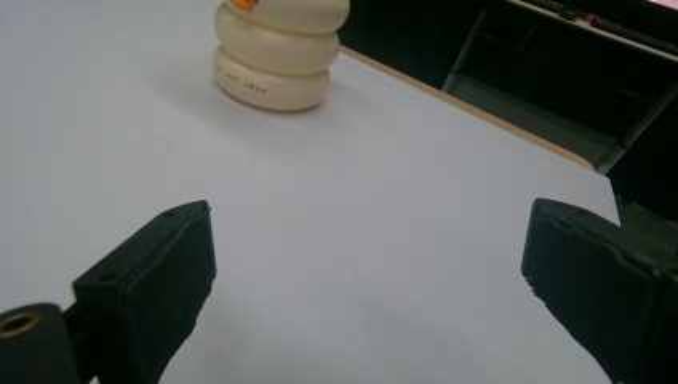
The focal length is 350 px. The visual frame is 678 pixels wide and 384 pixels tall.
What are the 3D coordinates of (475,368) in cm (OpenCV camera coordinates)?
(6.4, 8.2, 16.1)

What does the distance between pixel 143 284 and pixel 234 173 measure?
16.6 cm

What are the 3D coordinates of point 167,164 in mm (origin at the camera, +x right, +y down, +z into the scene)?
(-104, -17, 210)

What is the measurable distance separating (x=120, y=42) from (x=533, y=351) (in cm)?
39.9

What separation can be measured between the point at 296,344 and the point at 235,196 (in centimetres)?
9.6

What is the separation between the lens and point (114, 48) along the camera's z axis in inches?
12.07

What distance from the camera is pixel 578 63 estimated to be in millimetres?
1516

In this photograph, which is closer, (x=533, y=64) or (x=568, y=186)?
(x=568, y=186)

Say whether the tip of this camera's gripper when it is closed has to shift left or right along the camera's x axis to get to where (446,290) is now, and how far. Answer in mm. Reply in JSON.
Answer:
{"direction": "right", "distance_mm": 52}

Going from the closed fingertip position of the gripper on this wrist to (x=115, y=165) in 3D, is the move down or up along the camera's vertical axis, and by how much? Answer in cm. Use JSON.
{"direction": "up", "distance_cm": 2.2}

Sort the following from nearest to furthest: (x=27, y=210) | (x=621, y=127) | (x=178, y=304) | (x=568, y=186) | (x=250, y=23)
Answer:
1. (x=178, y=304)
2. (x=27, y=210)
3. (x=250, y=23)
4. (x=568, y=186)
5. (x=621, y=127)

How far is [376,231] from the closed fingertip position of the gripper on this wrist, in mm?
105

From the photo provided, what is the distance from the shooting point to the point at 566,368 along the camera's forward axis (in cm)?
17.4

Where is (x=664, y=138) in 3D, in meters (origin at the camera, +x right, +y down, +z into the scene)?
(1.272, -0.209, 1.349)

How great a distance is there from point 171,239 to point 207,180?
146 millimetres

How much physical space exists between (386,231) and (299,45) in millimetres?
151

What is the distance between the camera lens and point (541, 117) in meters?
1.608

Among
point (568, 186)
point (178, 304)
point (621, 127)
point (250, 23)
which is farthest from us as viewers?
point (621, 127)

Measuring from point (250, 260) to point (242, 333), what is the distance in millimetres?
39

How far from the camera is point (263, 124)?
275 millimetres

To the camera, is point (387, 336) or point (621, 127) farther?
point (621, 127)

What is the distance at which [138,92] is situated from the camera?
263 mm

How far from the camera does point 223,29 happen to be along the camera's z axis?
0.262 metres

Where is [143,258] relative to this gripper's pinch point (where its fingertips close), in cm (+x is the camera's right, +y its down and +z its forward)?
(-4.5, 0.6, -4.8)

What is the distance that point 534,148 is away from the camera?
39.4cm

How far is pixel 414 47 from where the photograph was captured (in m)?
1.912

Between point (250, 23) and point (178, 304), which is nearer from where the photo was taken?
point (178, 304)
